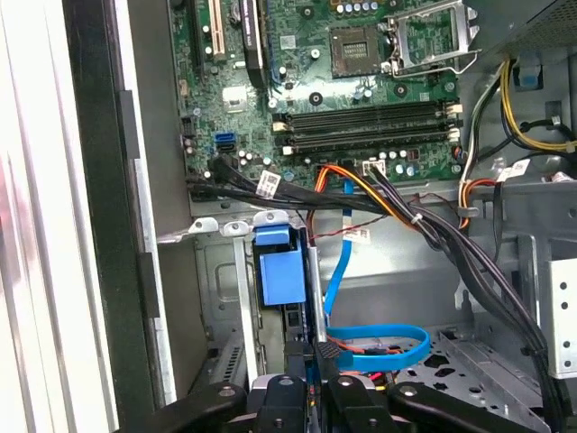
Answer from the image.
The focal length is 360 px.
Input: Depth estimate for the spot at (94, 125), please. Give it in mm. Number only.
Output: 161
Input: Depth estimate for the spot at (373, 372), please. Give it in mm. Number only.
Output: 161
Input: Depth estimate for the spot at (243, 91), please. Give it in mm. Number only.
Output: 315
